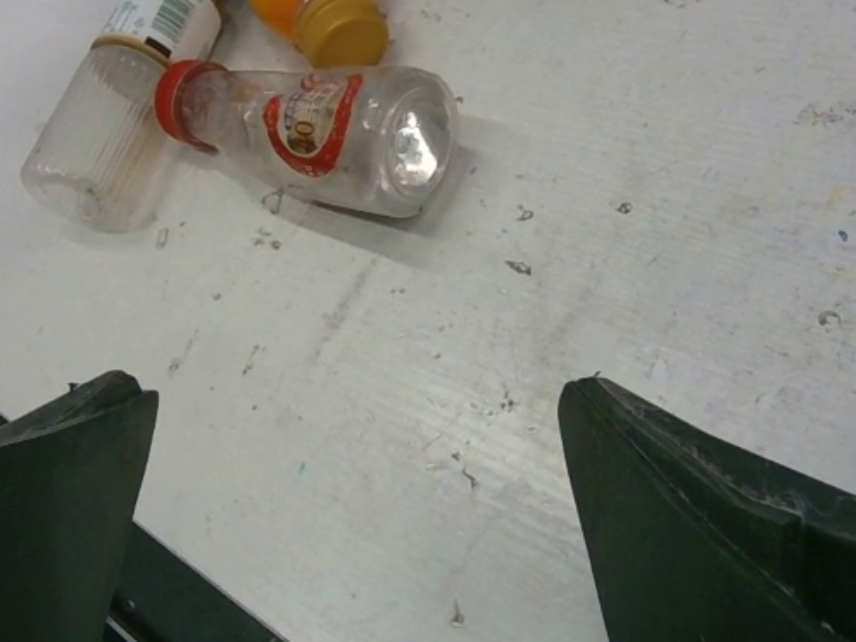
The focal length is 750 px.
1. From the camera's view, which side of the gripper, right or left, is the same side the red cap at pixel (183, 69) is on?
left
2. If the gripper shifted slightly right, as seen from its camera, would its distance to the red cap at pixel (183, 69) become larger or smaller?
larger
